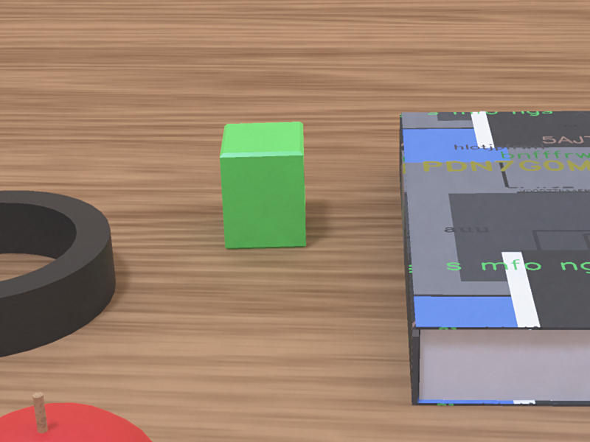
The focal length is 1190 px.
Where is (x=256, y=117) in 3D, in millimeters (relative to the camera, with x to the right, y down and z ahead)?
(-22, -58, 662)

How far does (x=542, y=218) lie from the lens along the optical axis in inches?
18.06

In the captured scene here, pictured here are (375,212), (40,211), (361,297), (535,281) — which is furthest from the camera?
(375,212)

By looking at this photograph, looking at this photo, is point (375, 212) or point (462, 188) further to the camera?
point (375, 212)

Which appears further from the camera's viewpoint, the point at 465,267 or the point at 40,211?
the point at 40,211

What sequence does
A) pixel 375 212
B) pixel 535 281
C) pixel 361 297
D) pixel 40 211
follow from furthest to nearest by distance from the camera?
pixel 375 212 → pixel 40 211 → pixel 361 297 → pixel 535 281

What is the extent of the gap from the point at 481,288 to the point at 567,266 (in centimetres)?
3.6

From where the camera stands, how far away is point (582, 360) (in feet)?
1.280

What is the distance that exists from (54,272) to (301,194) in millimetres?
112

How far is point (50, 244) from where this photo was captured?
506 millimetres

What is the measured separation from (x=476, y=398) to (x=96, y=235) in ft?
0.545

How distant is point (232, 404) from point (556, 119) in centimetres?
23.8

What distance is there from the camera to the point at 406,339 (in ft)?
1.438

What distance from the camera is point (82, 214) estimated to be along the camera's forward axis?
0.491 metres

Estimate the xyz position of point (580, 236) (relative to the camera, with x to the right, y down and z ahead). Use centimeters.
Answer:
(10.6, 0.6, 44.4)

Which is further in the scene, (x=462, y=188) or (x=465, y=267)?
(x=462, y=188)

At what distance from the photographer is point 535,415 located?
39.2cm

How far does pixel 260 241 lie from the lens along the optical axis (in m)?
0.508

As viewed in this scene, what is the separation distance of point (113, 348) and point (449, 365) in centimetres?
12.6

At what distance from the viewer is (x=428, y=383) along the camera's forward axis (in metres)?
0.397

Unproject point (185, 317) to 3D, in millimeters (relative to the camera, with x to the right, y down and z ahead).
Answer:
(-42, 37, 458)

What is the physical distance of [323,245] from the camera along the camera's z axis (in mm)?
512

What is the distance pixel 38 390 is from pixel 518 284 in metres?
0.170
